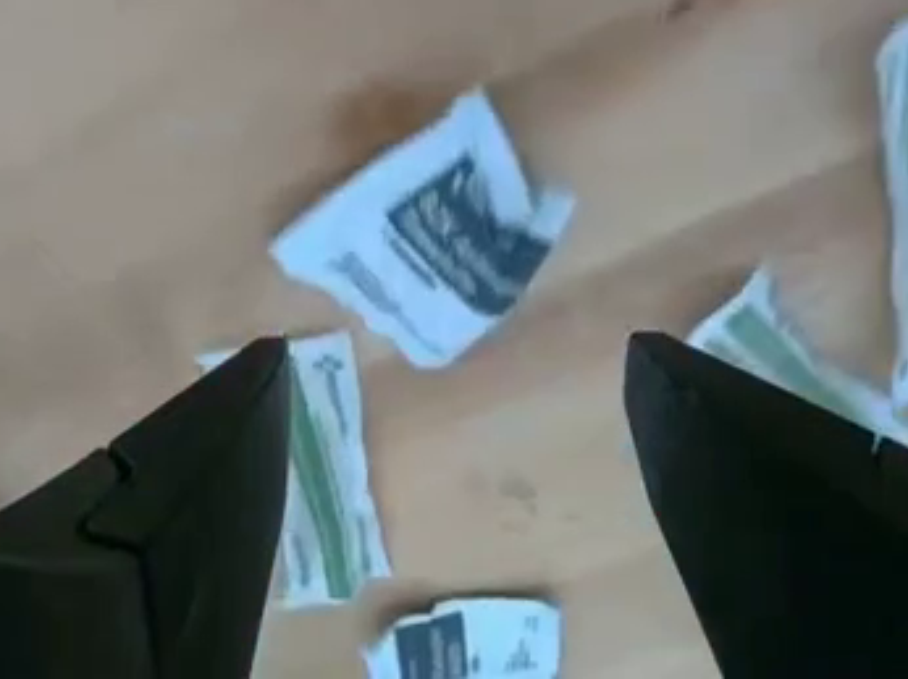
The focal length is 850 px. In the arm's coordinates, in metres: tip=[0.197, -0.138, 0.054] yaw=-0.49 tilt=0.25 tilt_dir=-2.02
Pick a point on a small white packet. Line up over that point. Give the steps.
Small white packet: pixel (423, 234)
Where the gripper would land: (429, 165)
Offset right in the picture ≈ -0.001 m
Offset up in the picture ≈ -0.013 m
Picture right, in the arm's axes = (cos(yaw), sin(yaw)) = (cos(-0.49), sin(-0.49)) = (0.882, -0.471)
Picture up, in the arm's axes = (-sin(yaw), cos(yaw)) = (0.471, 0.882)
Move = offset right · picture right + offset up · picture up = -0.001 · (0.882, -0.471) + (-0.013) · (0.471, 0.882) = (-0.007, -0.011) m
Goal = tip + move = (0.197, -0.138) + (-0.007, -0.011) = (0.190, -0.149) m
Length of the move = √((-0.007)² + (-0.011)²) = 0.013 m
Already lined up (within 0.02 m)? 0.013 < 0.02, so yes
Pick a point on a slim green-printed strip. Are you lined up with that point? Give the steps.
Slim green-printed strip: pixel (324, 475)
Where the gripper would land: (429, 165)
Offset right in the picture ≈ -0.022 m
Offset up in the picture ≈ -0.089 m
Picture right, in the arm's axes = (cos(yaw), sin(yaw)) = (cos(-0.49), sin(-0.49)) = (0.882, -0.471)
Picture up, in the arm's axes = (-sin(yaw), cos(yaw)) = (0.471, 0.882)
Move = offset right · picture right + offset up · picture up = -0.022 · (0.882, -0.471) + (-0.089) · (0.471, 0.882) = (-0.061, -0.068) m
Goal = tip + move = (0.197, -0.138) + (-0.061, -0.068) = (0.136, -0.206) m
Length of the move = √((-0.061)² + (-0.068)²) = 0.091 m
Lined up (within 0.02 m)? 0.091 ≥ 0.02, so no
